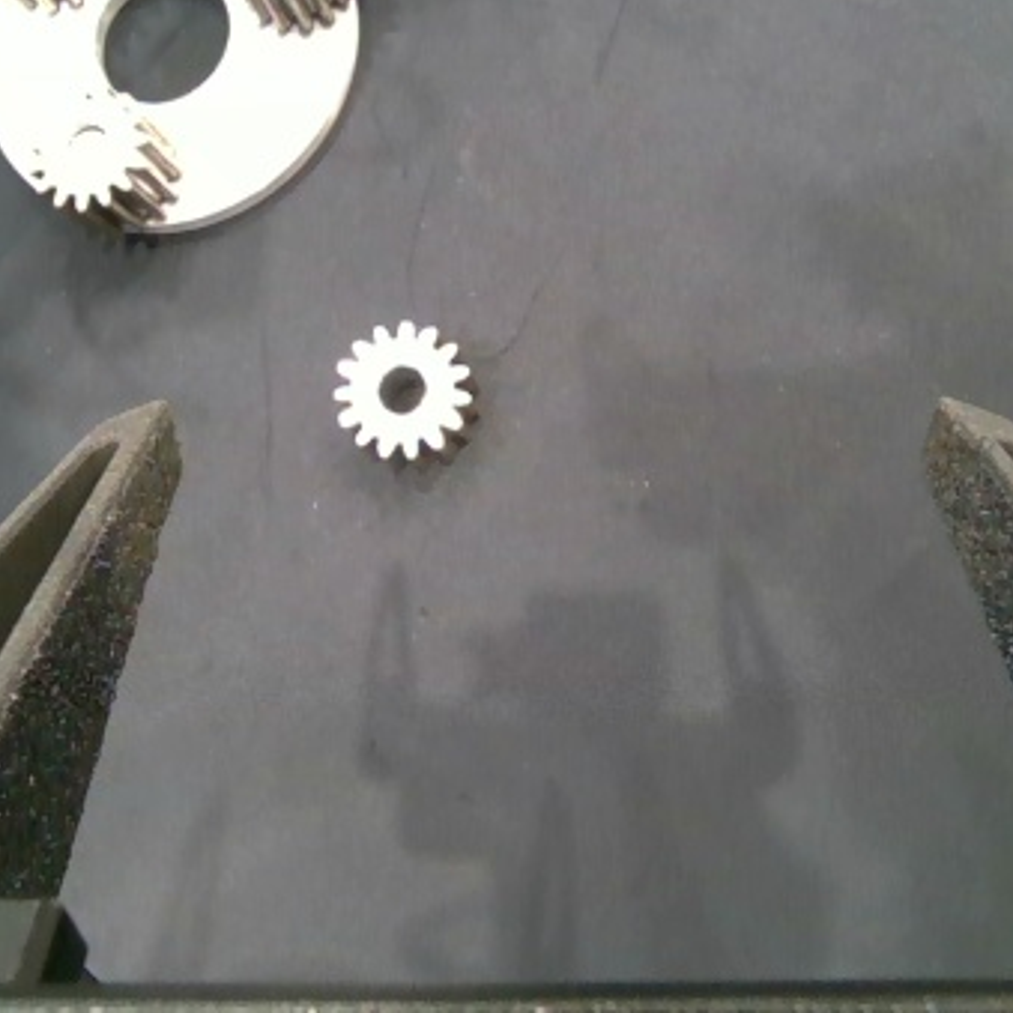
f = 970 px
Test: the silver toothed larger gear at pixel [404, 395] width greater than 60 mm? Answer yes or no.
No

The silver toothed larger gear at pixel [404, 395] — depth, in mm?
300 mm

